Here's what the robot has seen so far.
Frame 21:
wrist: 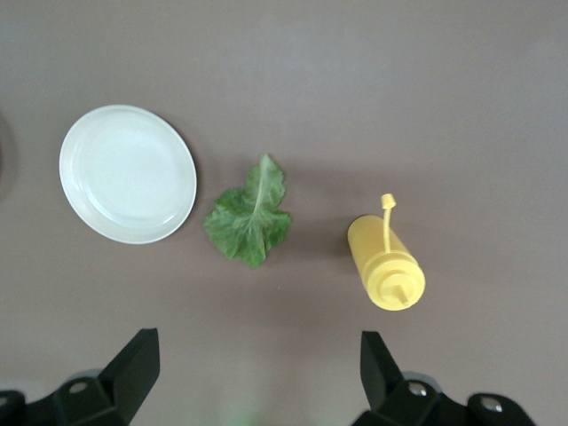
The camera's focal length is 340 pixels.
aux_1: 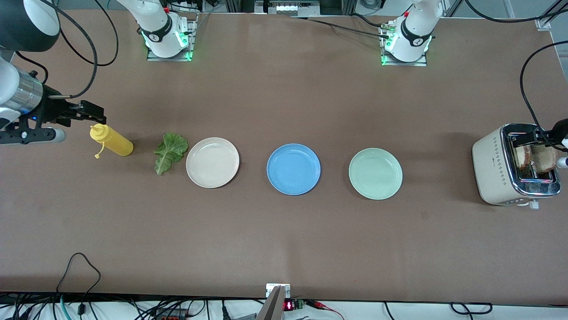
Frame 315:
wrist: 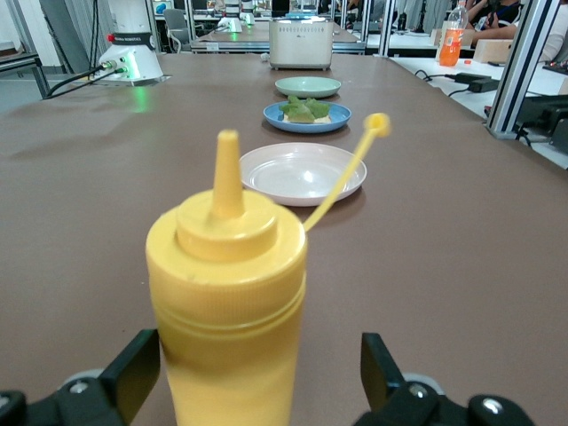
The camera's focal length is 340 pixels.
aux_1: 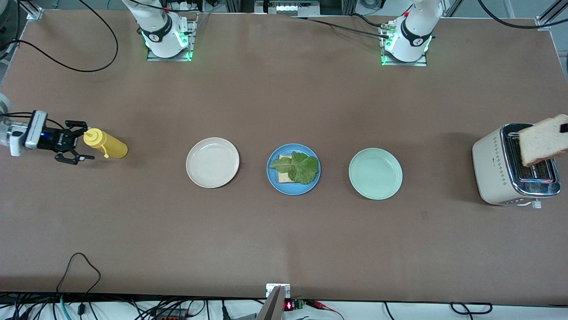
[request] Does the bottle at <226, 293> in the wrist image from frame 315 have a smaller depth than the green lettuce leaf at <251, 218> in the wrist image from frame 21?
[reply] yes
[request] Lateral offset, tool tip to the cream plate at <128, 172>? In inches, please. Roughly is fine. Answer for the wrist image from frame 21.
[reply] left by 9 in
